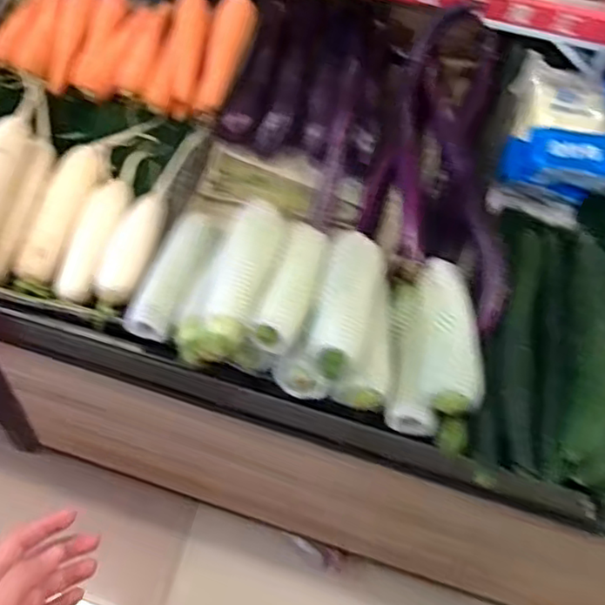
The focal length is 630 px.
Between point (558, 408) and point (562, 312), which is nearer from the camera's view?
point (558, 408)

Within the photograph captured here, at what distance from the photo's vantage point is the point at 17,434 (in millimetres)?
1416

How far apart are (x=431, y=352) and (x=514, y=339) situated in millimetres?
97

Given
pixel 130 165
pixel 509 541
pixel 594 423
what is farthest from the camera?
pixel 509 541

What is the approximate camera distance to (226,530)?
4.705 feet

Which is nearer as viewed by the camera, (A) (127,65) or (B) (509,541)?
(A) (127,65)

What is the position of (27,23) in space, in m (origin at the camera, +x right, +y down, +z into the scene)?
(-0.456, -0.463, 0.987)

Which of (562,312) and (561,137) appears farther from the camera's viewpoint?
(561,137)

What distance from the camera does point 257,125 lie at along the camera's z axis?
3.128ft

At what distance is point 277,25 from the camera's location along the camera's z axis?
40.17 inches

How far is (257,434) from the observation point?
1426 mm

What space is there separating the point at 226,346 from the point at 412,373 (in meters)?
0.222

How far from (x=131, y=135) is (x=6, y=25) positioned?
0.312 meters

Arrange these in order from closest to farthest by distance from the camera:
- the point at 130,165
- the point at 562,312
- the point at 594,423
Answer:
the point at 594,423, the point at 562,312, the point at 130,165

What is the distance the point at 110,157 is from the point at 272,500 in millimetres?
864

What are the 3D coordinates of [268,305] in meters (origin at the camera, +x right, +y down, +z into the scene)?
(-0.042, 0.003, 0.739)

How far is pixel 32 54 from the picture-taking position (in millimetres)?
978

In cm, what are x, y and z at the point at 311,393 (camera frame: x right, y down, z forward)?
(0.7, 10.8, 76.2)

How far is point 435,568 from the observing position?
4.589 feet

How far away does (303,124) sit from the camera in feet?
3.141

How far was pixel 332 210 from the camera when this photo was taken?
0.925m

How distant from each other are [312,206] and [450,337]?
29.2 centimetres

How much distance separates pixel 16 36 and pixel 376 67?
1.927 ft
